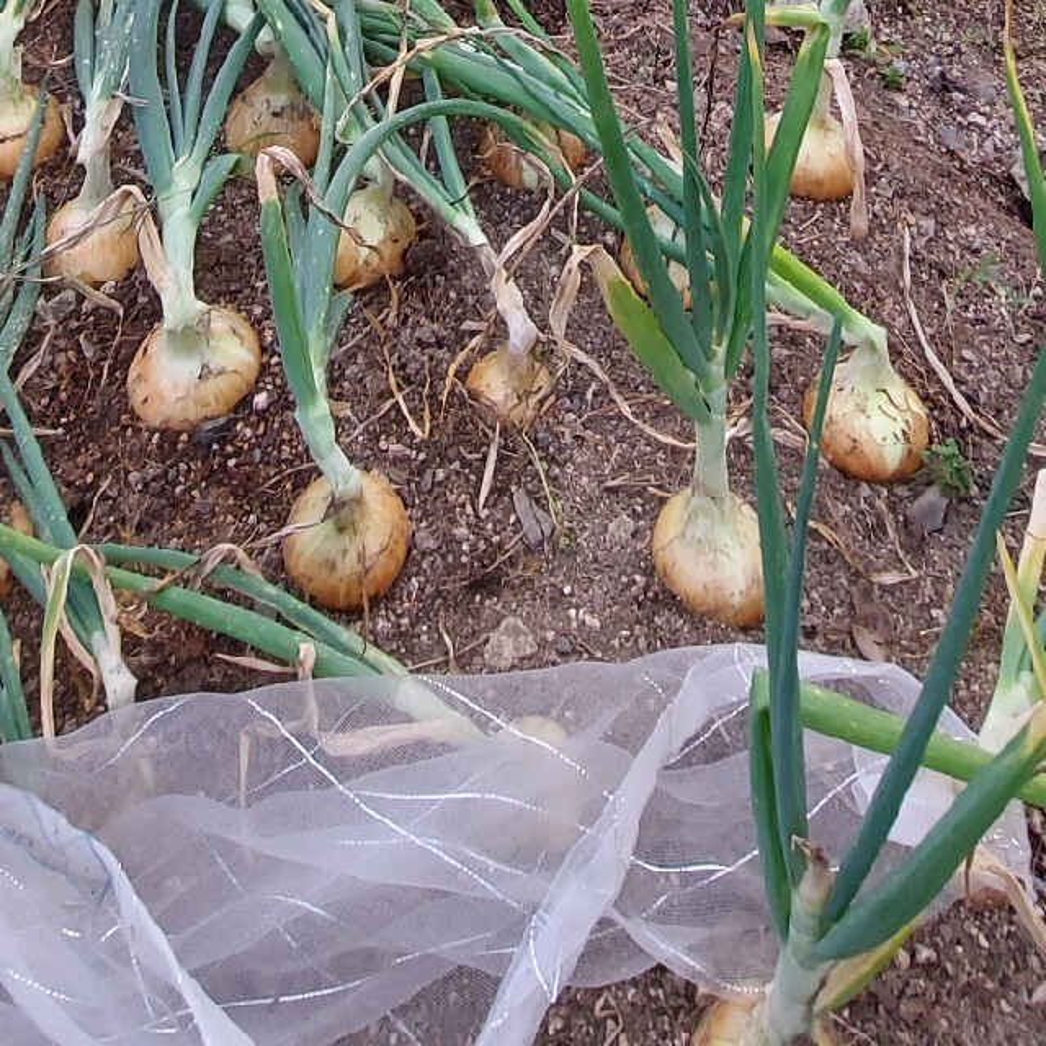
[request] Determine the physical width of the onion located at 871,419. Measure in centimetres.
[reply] Around 8.0 centimetres.
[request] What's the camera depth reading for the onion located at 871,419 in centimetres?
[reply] Around 101.6 centimetres.
